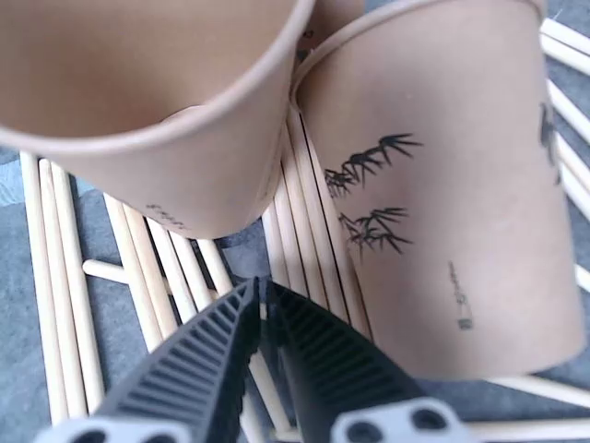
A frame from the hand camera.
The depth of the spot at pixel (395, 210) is 10.1 cm.
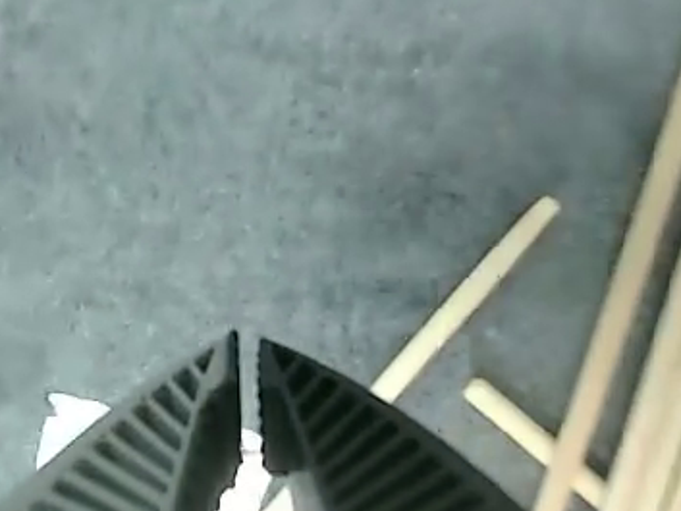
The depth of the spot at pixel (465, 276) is 18.5 cm.
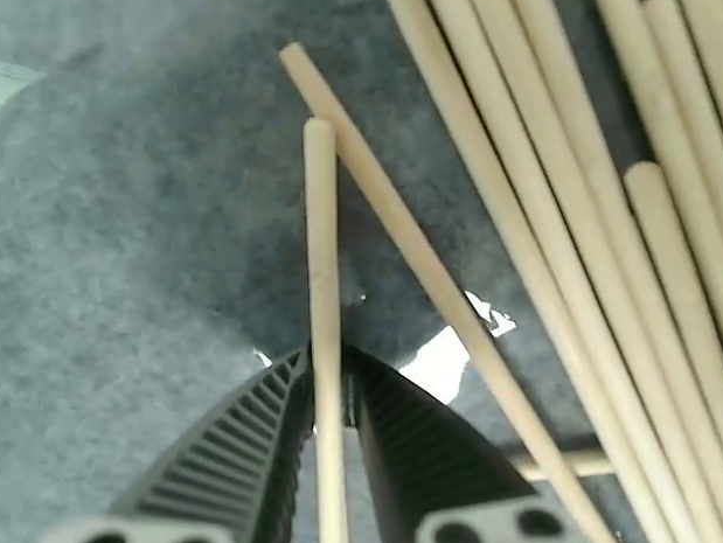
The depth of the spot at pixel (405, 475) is 8.7 cm.
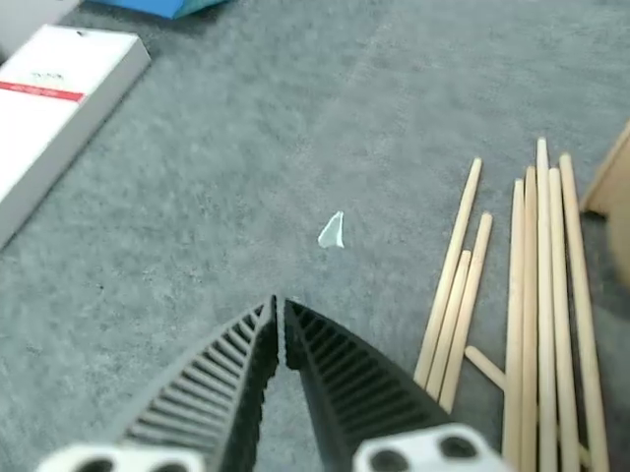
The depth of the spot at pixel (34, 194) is 27.7 cm.
